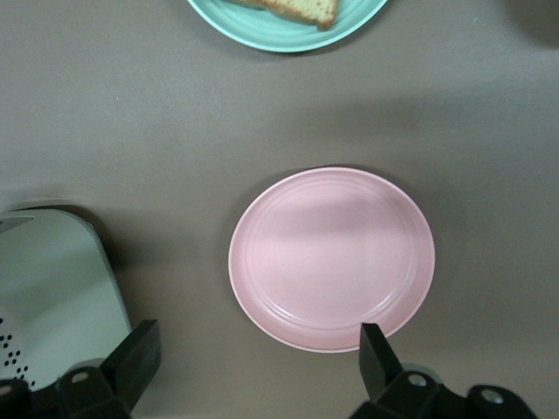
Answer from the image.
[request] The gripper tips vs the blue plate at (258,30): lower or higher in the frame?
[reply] lower
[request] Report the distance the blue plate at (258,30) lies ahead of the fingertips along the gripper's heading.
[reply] 13.6 cm
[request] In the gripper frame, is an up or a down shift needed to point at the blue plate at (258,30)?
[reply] up
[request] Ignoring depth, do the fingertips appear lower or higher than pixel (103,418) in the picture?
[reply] higher
